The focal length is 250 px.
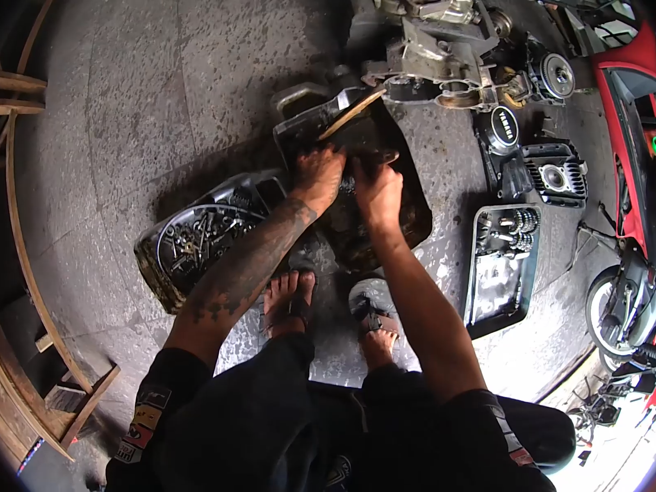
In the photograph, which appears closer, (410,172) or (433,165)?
(410,172)

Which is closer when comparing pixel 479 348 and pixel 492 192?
pixel 492 192

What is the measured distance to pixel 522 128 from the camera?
464 mm

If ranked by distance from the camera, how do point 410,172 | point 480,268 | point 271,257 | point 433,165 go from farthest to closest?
point 480,268 → point 433,165 → point 410,172 → point 271,257

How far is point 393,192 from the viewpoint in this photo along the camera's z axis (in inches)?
13.84

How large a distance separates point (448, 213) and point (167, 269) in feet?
2.012

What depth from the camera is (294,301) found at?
1.530 ft

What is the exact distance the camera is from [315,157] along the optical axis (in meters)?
0.362

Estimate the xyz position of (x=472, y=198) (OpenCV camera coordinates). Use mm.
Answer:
(330, -108, 505)

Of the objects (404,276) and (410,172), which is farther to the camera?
(410,172)

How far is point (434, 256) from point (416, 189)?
19.6 centimetres

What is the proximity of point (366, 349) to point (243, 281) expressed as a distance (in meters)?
0.333

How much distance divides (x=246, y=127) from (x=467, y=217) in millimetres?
508

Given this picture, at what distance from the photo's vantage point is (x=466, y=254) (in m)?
0.533

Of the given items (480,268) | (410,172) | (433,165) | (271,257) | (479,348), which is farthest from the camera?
(479,348)

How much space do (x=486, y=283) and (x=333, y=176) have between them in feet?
1.633

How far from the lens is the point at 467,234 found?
0.522 meters

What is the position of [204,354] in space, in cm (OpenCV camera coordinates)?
(-13.2, 11.5, 22.8)

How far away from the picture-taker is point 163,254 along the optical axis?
449mm

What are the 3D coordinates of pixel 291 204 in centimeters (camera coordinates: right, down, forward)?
(-4.8, -5.5, 32.9)

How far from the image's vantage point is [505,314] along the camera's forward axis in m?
0.583

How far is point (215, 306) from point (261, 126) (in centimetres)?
33.6

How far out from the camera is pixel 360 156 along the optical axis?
384mm
